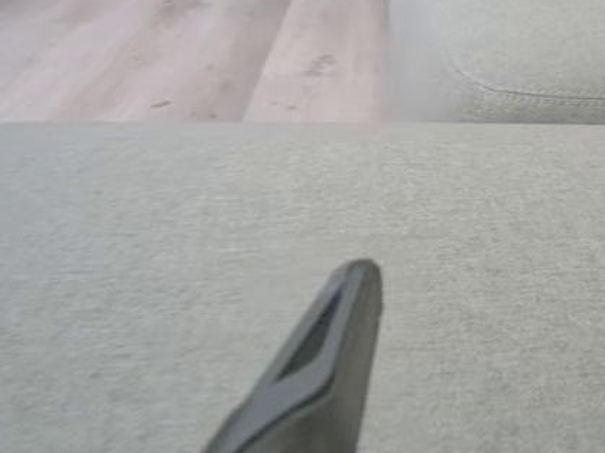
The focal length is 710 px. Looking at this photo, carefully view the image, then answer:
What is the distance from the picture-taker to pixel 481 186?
296mm

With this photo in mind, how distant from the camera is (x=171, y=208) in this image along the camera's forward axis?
0.30 m

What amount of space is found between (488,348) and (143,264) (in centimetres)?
12.3

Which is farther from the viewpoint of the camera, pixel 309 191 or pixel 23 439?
pixel 309 191

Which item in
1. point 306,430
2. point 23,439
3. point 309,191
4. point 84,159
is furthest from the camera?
point 84,159

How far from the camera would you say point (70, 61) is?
158.8cm

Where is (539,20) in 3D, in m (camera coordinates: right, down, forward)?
(0.202, -0.183, 0.591)

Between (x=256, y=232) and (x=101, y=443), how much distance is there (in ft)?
0.33

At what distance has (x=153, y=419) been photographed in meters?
0.20

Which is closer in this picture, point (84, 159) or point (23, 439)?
point (23, 439)

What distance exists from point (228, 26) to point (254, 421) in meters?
1.79

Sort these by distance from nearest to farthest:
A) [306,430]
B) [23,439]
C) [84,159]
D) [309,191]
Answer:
1. [306,430]
2. [23,439]
3. [309,191]
4. [84,159]

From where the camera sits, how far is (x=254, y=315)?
0.762 feet

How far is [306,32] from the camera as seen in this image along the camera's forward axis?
5.700 ft

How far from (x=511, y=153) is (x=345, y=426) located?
270 mm

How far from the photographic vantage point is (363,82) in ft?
4.78

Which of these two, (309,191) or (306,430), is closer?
(306,430)

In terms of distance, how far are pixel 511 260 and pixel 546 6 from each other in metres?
0.46

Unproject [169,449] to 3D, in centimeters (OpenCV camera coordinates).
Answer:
(-3.1, 5.5, 19.1)

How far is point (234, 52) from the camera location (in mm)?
1627

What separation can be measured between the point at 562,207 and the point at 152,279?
0.503 feet

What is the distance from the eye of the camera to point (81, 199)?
31.4 centimetres

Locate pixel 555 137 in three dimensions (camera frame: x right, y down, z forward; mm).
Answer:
(130, -48, 353)
